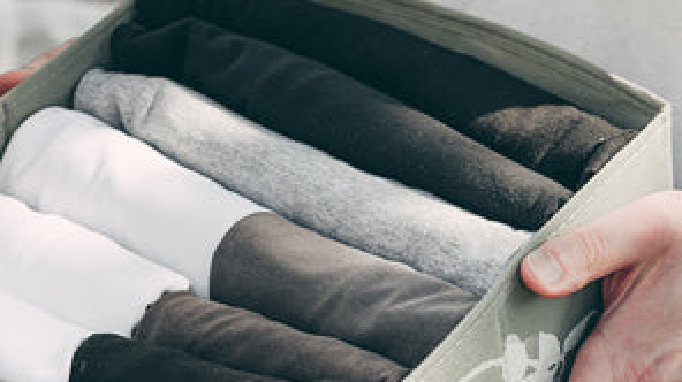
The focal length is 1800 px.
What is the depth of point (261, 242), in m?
0.902
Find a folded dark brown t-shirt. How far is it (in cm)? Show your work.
Pixel: (342, 116)
Edge pixels: (120, 28), (558, 208)
Size in pixels = √((558 − 120)² + (208 − 28)²) = 474 px
Physical size ≈ 24.8 cm
Depth = focal length × physical size / size in pixels = 1800 × 24.8 / 474 = 94.2 cm
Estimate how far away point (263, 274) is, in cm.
89.6
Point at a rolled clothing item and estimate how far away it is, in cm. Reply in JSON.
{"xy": [86, 355], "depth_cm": 86.4}
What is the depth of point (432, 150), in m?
0.917
